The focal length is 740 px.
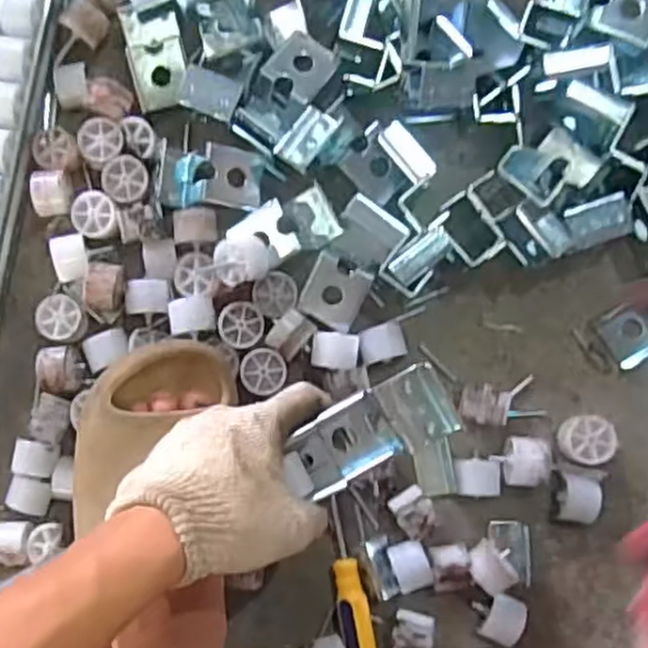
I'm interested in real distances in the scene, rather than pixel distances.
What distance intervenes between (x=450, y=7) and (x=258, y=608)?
18.22 inches

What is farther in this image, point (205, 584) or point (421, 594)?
point (421, 594)

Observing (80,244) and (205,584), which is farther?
(80,244)

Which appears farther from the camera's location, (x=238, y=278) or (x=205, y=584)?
(x=238, y=278)

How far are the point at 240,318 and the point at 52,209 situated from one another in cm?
16.9

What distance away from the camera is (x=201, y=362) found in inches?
20.01

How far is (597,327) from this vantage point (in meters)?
0.591

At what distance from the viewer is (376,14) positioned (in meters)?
0.598

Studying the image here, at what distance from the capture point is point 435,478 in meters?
0.571

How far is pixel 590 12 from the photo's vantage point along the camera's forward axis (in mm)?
589

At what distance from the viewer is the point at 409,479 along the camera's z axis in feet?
1.867

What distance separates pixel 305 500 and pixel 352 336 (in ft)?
0.540

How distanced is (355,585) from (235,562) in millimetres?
199

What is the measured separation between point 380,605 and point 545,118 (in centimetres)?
40.1

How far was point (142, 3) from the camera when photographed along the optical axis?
1.875 ft

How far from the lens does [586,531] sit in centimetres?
57.0

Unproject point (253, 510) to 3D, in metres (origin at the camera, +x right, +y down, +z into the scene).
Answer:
(-0.038, 0.098, 0.382)

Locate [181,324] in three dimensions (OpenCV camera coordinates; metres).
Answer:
(-0.111, 0.000, 0.557)

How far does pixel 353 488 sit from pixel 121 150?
0.317 metres

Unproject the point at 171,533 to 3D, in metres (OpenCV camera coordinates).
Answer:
(-0.076, 0.104, 0.354)

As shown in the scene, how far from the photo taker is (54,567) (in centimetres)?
33.3
